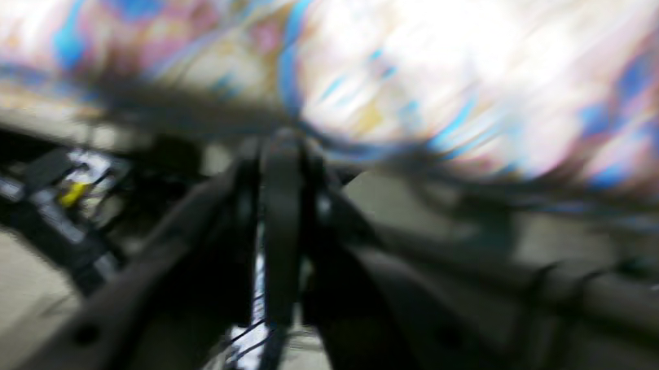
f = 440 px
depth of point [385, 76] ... 185 mm
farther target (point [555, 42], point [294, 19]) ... point [555, 42]
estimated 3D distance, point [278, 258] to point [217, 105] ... 100 mm
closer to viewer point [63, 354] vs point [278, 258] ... point [63, 354]
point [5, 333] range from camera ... 727 mm
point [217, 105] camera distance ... 175 mm
